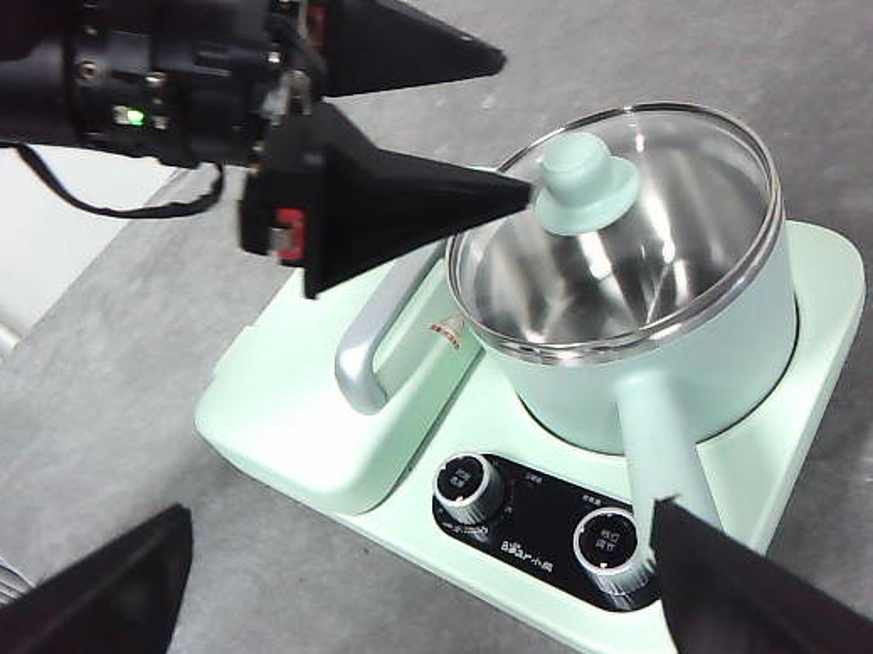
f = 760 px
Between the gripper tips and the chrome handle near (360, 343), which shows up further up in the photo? the chrome handle near (360, 343)
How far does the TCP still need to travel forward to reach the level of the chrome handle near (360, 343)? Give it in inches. 11.3
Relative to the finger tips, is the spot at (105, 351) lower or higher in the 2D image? higher
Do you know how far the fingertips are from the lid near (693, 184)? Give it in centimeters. 29.6
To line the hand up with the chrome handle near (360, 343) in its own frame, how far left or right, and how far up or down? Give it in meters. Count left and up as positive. [0.033, -0.078]
